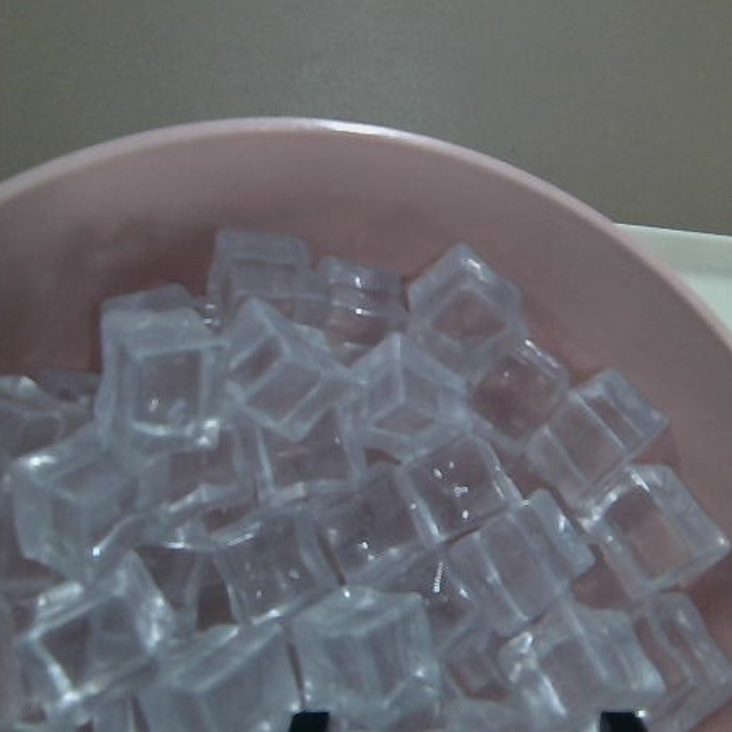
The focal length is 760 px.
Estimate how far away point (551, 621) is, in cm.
18.0
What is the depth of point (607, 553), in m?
0.184
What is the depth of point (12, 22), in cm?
26.4
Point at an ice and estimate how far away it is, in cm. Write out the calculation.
Position in the image: (361, 642)
Edges: (300, 671), (430, 645)
Size in pixels = sqrt((430 - 300)**2 + (671 - 645)**2) = 133 px
Physical size ~ 3.0 cm
Distance = focal length * physical size / size in pixels = 760 * 3.0 / 133 = 17.1 cm
